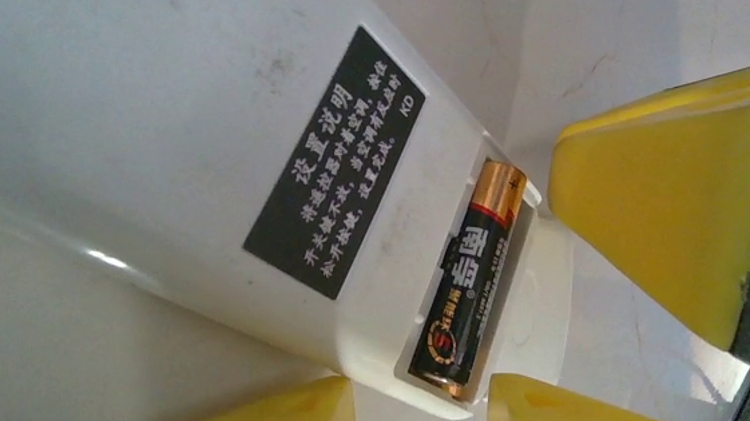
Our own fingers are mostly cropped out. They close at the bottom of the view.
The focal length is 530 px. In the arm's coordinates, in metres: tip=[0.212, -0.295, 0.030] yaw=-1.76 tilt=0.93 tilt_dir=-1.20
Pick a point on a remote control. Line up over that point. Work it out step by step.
Remote control: at (185, 86)
Where the gripper would land: (421, 400)
Gap right in the image ~ -0.044 m
Gap up in the image ~ 0.049 m
Image right, in the arm's axes = (cos(yaw), sin(yaw)) = (cos(-1.76), sin(-1.76)) = (-0.188, -0.982)
Image up, in the arm's axes = (-sin(yaw), cos(yaw)) = (0.982, -0.188)
Move = gap right * image right + gap up * image up = -0.044 * (-0.188, -0.982) + 0.049 * (0.982, -0.188) = (0.056, 0.034) m
Target = tip + move = (0.212, -0.295) + (0.056, 0.034) = (0.268, -0.261) m
Distance to move = sqrt(0.056**2 + 0.034**2) = 0.066 m
Lined up before moving (within 0.02 m)? 0.066 >= 0.02, so no
